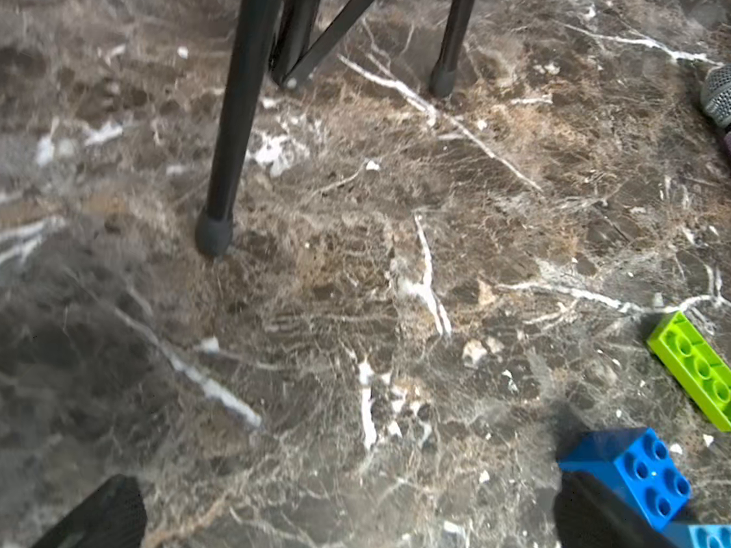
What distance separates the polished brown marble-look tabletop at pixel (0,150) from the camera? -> 20.6 centimetres.
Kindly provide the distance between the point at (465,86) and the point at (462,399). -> 22.0 centimetres.
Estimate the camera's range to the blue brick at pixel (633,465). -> 21.4 centimetres.
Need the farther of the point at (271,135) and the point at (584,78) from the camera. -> The point at (584,78).
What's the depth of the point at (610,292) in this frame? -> 30.7 centimetres.
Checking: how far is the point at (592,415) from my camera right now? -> 26.8 centimetres.
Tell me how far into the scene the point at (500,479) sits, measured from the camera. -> 23.7 centimetres.
